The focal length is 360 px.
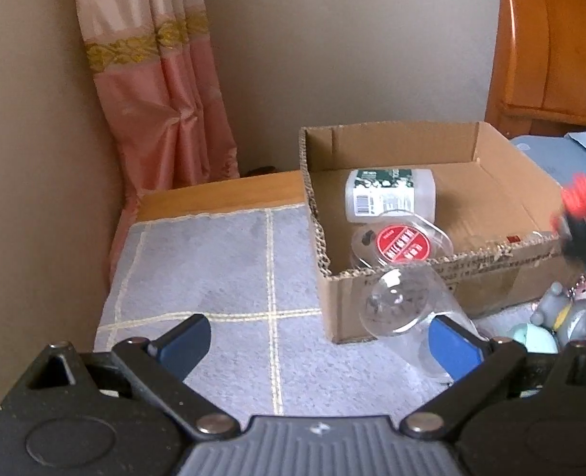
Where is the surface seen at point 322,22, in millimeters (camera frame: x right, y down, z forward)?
(63, -531, 762)

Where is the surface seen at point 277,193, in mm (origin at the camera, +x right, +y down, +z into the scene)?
(-19, -54, 432)

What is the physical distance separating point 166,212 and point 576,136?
0.943 meters

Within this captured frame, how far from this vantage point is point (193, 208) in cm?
42.5

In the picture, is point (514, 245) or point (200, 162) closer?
point (514, 245)

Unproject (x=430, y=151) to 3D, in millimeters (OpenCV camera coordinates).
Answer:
(180, -114, 434)

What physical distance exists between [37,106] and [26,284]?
263mm

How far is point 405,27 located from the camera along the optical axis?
30.00 inches

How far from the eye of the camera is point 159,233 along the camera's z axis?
38.3cm

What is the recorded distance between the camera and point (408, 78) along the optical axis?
0.854m

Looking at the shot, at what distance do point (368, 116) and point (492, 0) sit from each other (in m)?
0.498

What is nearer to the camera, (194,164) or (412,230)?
(412,230)

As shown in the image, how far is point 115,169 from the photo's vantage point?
66.7 centimetres

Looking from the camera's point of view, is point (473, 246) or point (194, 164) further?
point (194, 164)

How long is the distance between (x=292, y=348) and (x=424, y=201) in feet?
0.567

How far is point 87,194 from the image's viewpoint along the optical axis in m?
0.570

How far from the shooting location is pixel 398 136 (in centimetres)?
42.0

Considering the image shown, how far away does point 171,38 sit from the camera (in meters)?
0.504

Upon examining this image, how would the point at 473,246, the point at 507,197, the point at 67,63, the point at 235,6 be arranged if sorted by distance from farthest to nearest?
the point at 235,6, the point at 67,63, the point at 507,197, the point at 473,246

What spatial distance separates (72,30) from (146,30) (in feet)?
0.505

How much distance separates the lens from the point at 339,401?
23.1cm

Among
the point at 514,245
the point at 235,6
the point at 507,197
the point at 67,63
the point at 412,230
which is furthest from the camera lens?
the point at 235,6

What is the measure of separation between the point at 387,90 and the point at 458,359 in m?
0.909
